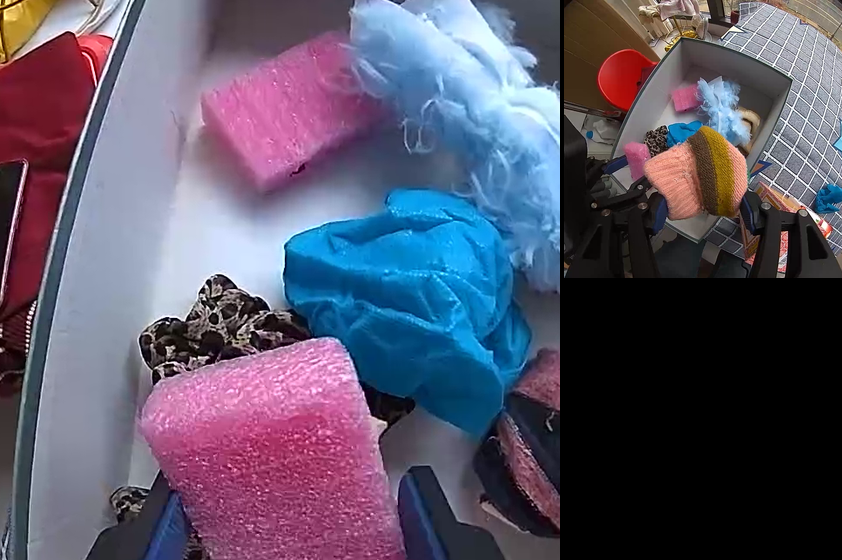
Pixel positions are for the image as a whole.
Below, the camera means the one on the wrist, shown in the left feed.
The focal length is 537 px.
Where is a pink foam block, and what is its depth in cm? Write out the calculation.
Pixel: (287, 485)
Edges: (191, 522), (385, 472)
Span in the image = √((385 - 191)² + (522 - 472)²) = 200 px
True span ≈ 4.1 cm
Depth = focal length · true span / span in the image = 537 · 4.1 / 200 = 11.0 cm
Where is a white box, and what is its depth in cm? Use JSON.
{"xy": [125, 118], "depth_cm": 13.7}
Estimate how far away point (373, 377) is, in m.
0.167
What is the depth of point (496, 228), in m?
0.169
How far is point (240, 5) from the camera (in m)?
0.221
